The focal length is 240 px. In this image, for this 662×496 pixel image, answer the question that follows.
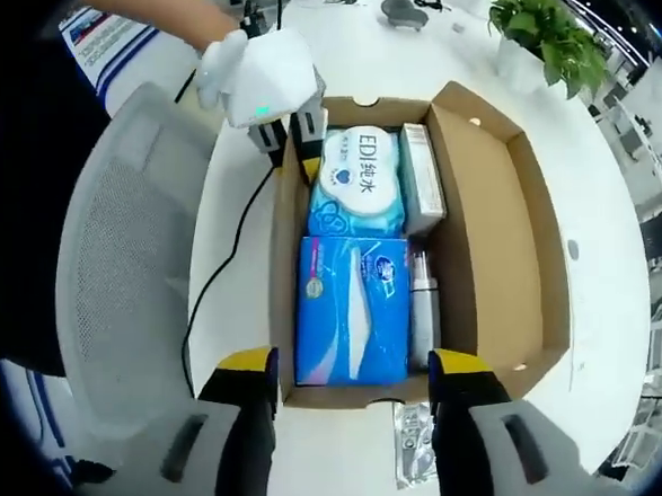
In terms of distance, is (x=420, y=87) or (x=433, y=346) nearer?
(x=433, y=346)

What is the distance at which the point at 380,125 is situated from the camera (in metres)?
0.246

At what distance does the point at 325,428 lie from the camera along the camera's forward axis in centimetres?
21.0

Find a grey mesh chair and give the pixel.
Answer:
(124, 263)

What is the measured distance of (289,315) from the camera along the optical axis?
191mm

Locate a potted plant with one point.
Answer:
(543, 21)

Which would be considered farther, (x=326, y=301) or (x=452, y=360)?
(x=326, y=301)

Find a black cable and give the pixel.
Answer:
(213, 276)

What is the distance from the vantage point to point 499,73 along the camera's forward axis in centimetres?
36.7

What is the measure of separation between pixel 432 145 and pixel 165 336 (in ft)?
1.311

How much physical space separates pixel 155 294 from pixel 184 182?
0.550 feet

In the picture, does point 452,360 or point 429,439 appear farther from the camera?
point 429,439

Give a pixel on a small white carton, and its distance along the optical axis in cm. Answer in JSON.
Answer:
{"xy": [422, 178], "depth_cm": 21.2}

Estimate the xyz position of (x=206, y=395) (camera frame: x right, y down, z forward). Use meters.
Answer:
(-0.046, 0.053, 0.065)

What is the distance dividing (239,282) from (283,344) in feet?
0.387

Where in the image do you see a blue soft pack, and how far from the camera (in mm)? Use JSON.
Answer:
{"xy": [352, 308], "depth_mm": 191}

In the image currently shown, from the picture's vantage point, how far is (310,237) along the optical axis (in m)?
0.216

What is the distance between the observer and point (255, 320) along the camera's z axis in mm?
246

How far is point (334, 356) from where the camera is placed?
0.602 ft

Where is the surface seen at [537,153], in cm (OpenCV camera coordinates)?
(39.0, -18.1, 29.8)

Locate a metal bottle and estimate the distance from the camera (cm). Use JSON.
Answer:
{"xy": [422, 308], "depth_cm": 21.4}

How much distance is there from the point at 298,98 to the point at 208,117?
0.986ft

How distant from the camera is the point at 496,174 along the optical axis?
0.712 feet
